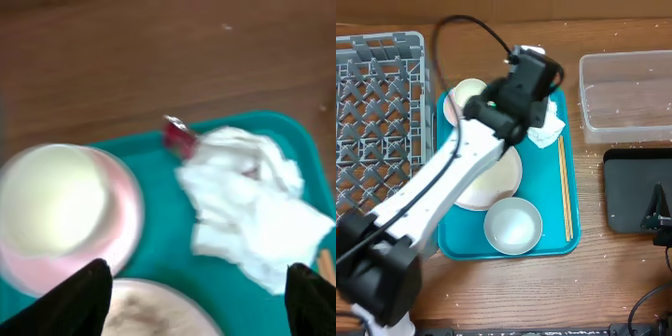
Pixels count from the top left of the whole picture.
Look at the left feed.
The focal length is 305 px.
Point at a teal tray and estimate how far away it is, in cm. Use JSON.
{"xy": [162, 204], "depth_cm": 28.6}
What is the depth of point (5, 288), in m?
0.260
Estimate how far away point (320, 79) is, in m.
0.320
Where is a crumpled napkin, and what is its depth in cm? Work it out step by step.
Location: (250, 210)
Opposite edges: (181, 165), (318, 247)
Apparent span = sqrt((318 - 181)^2 + (247 - 165)^2) = 160 px
Physical span: about 13.6 cm
Depth = focal length * physical span / apparent span = 305 * 13.6 / 160 = 25.9 cm
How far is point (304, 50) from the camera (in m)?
0.331
